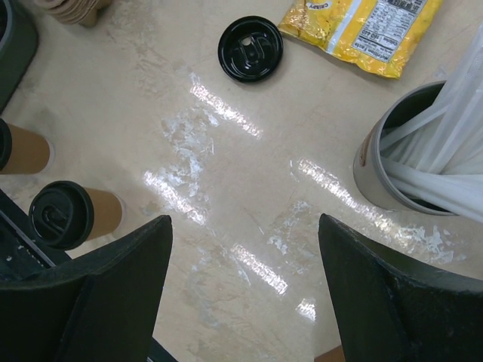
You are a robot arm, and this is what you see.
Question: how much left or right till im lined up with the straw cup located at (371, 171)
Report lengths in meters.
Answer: right 0.112

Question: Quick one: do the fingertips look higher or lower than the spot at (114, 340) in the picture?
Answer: Higher

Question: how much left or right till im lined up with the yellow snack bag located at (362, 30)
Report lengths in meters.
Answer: right 0.144

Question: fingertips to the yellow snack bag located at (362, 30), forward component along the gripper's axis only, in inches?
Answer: 11.8

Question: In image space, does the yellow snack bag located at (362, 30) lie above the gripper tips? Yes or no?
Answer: Yes

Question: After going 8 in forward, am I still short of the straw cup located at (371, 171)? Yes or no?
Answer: No

